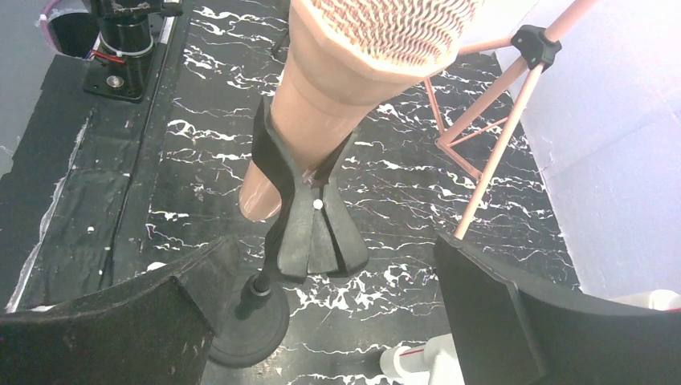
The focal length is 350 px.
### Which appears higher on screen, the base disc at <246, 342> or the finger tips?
the finger tips

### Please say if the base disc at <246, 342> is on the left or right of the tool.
left

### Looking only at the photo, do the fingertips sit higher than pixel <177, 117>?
no

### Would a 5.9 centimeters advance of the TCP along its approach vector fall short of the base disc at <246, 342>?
no

